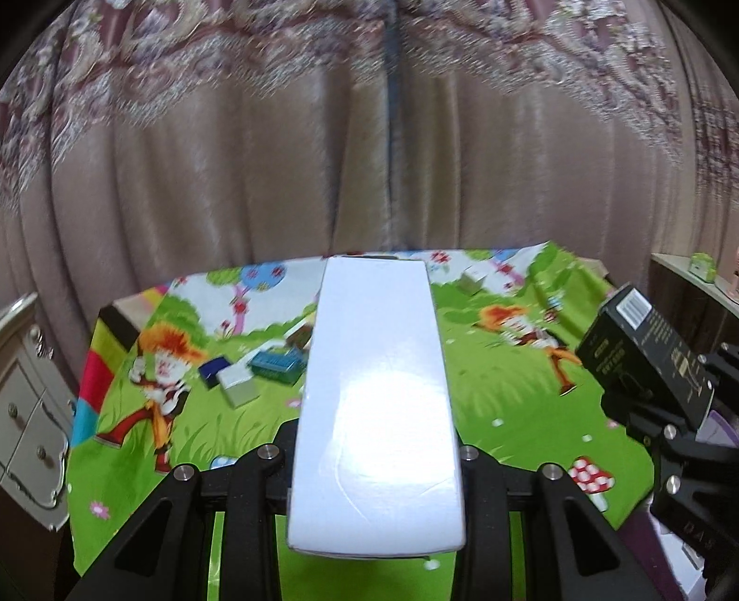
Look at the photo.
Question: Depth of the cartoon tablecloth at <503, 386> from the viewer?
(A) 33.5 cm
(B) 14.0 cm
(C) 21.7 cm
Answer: A

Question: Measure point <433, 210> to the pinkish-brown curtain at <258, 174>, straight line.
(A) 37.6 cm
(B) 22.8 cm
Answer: A

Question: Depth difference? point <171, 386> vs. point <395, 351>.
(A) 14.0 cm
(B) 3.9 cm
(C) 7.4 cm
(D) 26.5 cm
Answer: D

